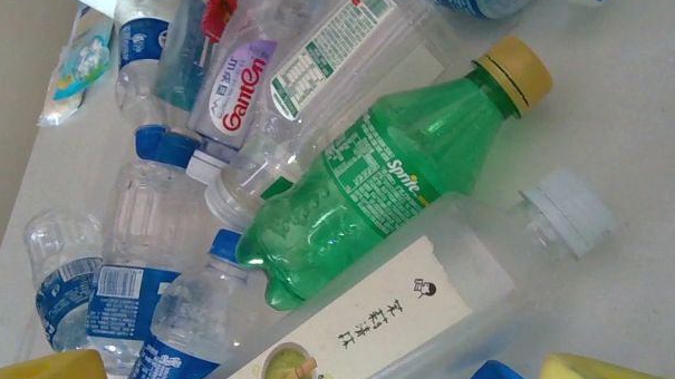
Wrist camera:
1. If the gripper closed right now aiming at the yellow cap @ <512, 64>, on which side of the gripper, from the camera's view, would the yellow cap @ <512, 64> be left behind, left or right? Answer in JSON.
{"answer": "right"}
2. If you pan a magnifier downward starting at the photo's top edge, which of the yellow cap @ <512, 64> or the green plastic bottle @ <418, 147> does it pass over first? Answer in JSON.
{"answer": "the yellow cap"}
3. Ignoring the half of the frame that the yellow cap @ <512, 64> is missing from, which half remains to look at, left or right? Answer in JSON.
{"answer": "right"}
